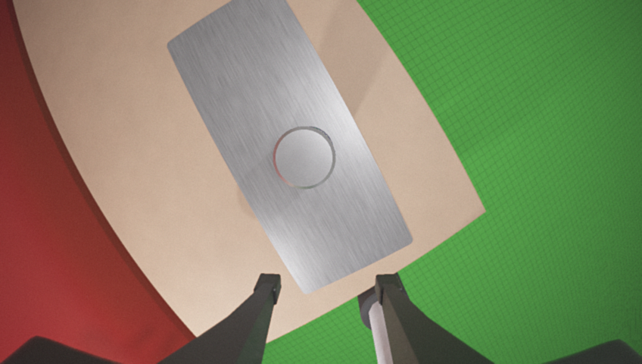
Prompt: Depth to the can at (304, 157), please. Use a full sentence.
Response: The camera's distance to the can at (304, 157) comes out to 36.6 centimeters.

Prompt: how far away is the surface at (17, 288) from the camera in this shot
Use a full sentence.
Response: The surface at (17, 288) has a depth from the camera of 33.5 centimeters.

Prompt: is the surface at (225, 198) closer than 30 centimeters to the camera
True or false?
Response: false

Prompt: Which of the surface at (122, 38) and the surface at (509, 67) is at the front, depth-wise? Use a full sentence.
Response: Of the surface at (122, 38) and the surface at (509, 67), the camera is closer to the surface at (122, 38).

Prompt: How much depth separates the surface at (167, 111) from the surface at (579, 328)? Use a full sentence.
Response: In this image, the surface at (579, 328) is behind the surface at (167, 111) by roughly 92.4 centimeters.

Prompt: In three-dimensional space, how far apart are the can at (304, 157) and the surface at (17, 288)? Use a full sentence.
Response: The distance from the can at (304, 157) to the surface at (17, 288) is 52.8 centimeters.

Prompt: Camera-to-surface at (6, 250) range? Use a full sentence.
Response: Measured from the camera, the surface at (6, 250) is 34.8 centimeters away.

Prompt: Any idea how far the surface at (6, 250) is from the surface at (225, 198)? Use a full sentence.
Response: The direct distance between the surface at (6, 250) and the surface at (225, 198) works out to 42.6 centimeters.

